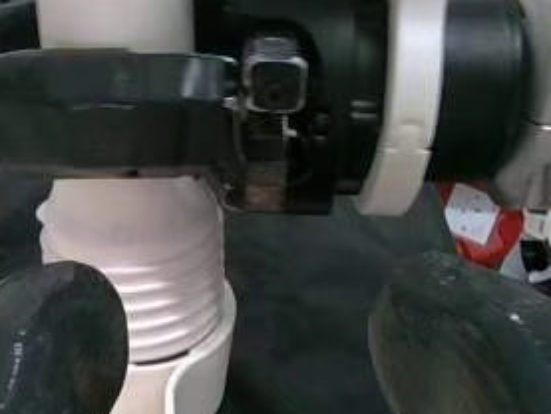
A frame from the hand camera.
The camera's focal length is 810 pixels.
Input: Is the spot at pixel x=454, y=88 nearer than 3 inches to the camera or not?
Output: nope
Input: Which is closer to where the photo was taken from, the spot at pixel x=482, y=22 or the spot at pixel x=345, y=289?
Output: the spot at pixel x=482, y=22
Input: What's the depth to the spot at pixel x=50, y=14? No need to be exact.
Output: 8 inches
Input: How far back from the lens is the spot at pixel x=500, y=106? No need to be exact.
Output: 8 inches
